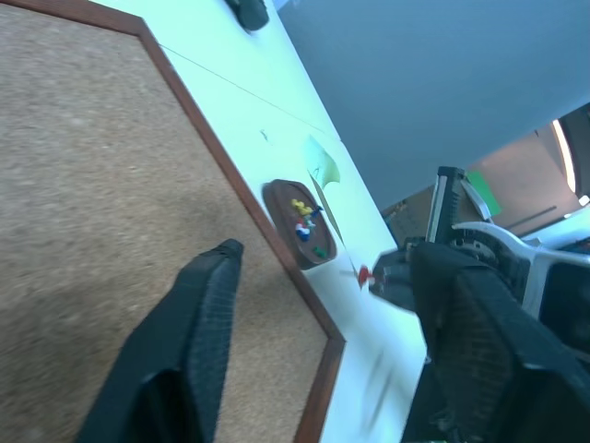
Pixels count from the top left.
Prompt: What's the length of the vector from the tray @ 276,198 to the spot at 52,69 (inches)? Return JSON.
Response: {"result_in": 7.7}

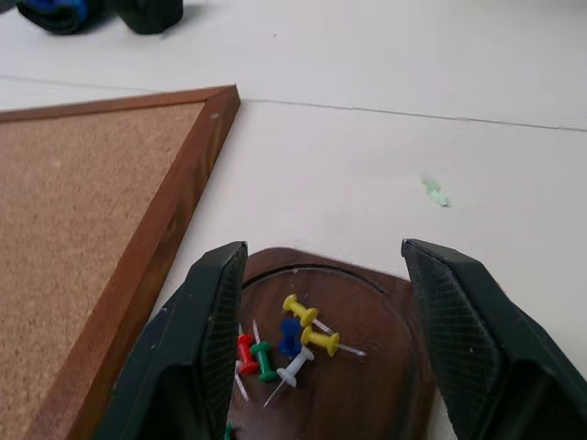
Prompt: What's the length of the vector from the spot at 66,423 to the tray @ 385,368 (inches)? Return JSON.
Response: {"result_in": 4.7}

